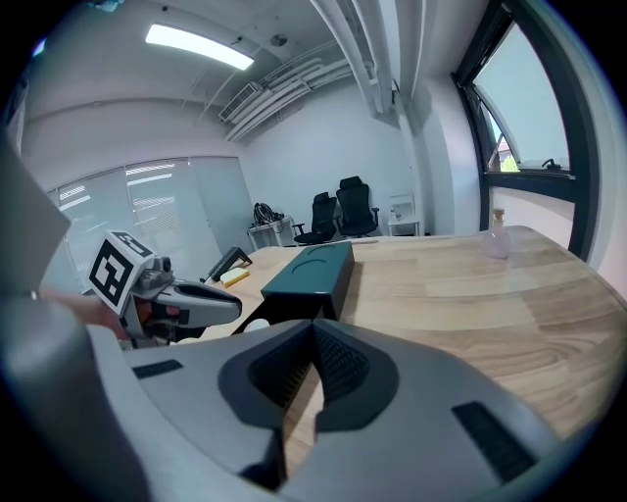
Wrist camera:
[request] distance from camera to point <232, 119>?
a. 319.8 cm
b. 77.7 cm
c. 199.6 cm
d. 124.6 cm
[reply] c
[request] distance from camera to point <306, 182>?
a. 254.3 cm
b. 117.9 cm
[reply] a
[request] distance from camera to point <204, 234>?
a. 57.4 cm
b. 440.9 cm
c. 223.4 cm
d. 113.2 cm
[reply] c
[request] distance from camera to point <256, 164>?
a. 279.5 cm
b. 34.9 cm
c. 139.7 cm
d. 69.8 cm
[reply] a
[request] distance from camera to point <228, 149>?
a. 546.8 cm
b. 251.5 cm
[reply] b
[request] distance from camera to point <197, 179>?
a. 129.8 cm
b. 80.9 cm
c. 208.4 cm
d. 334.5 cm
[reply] c
